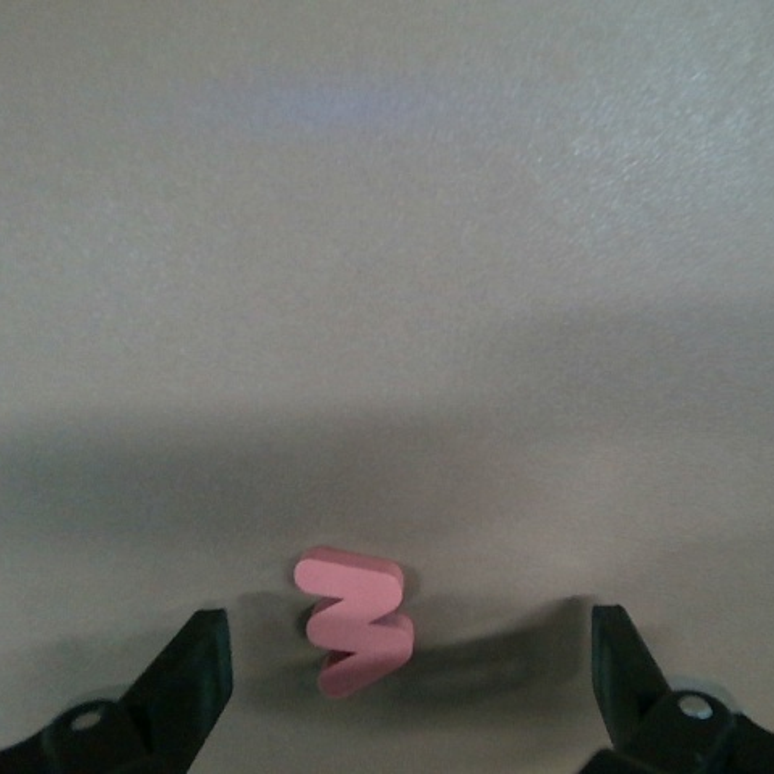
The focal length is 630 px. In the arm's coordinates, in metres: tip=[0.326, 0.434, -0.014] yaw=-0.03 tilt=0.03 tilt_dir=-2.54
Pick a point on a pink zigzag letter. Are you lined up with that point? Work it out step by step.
Pink zigzag letter: at (353, 620)
Spot straight below the gripper: (412, 616)
Error right in the picture: about -0.012 m
Error up in the picture: about 0.008 m
Picture right, in the arm's axes = (cos(yaw), sin(yaw)) = (cos(-0.03), sin(-0.03)) = (1.000, -0.030)
Picture up, in the arm's axes = (-sin(yaw), cos(yaw)) = (0.030, 1.000)
Move = error right * picture right + error up * picture up = -0.012 * (1.000, -0.030) + 0.008 * (0.030, 1.000) = (-0.012, 0.008) m
Target = tip + move = (0.326, 0.434) + (-0.012, 0.008) = (0.314, 0.442) m
Distance to move = sqrt((-0.012)^2 + 0.008^2) = 0.014 m
Lined up (within 0.02 m)? 0.014 < 0.02, so yes
